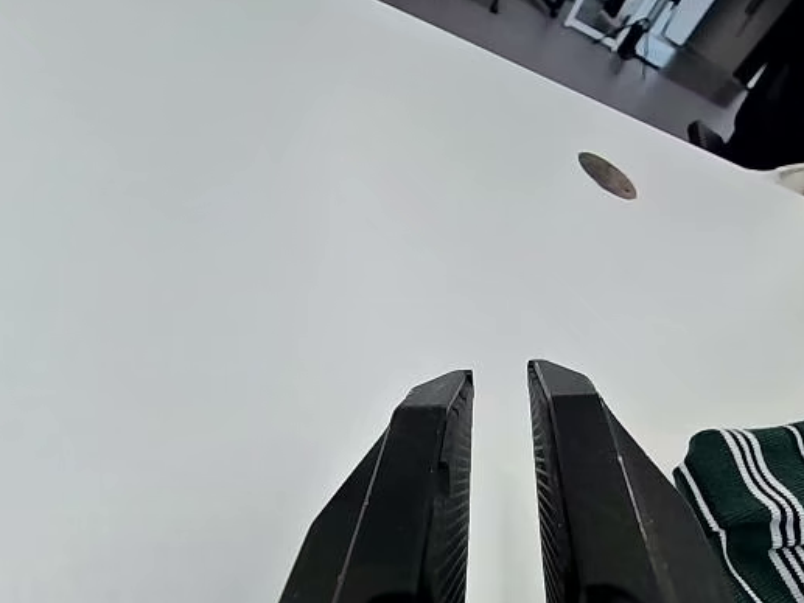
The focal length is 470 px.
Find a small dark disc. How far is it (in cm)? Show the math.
Location: (608, 176)
Endpoints: (581, 152), (633, 198)
Apparent size = sqrt((633 - 581)**2 + (198 - 152)**2) = 69 px
Real size ~ 6.0 cm
Depth = focal length * real size / apparent size = 470 * 6.0 / 69 = 40.9 cm
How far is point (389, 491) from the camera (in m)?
0.063
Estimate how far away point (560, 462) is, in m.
0.065
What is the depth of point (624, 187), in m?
0.402
